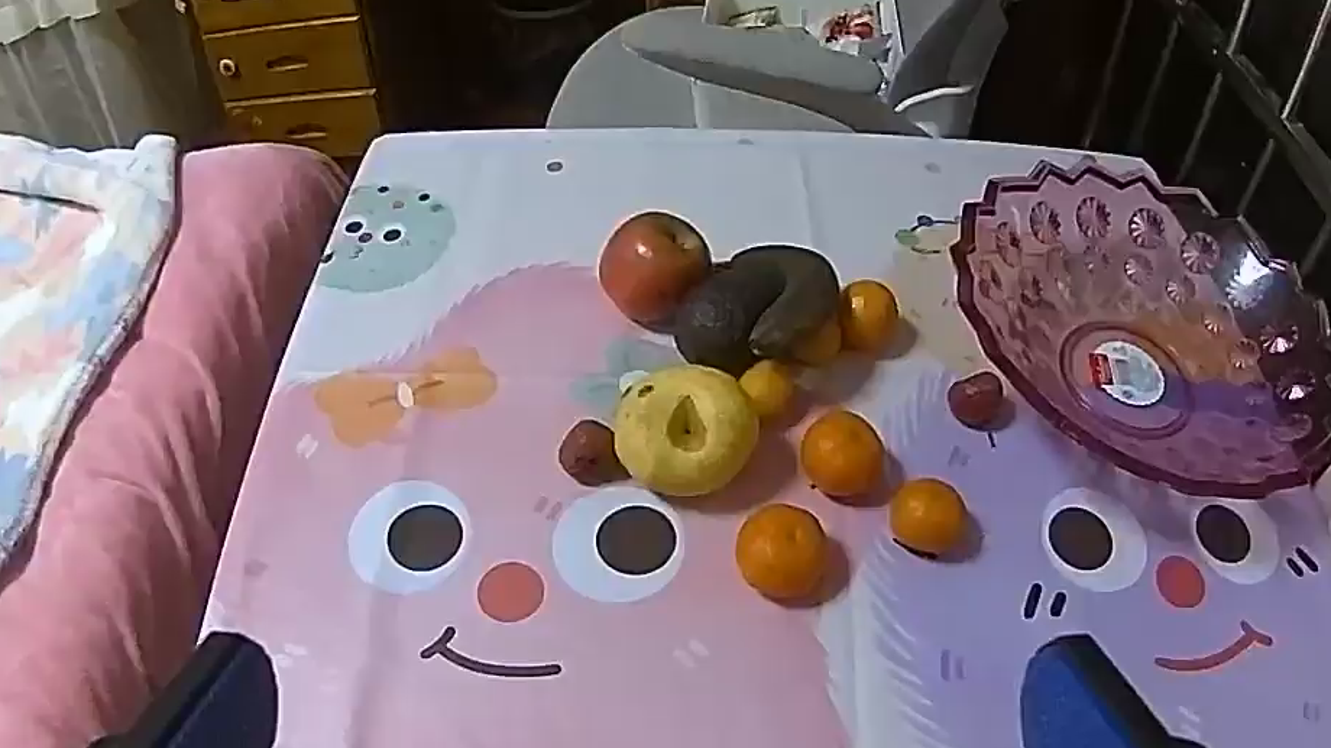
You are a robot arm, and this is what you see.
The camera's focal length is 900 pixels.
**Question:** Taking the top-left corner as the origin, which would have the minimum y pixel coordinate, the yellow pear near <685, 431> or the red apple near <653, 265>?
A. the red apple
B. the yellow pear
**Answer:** A. the red apple

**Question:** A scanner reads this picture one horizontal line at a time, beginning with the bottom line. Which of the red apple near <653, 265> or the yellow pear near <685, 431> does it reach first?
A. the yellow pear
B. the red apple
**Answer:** A. the yellow pear

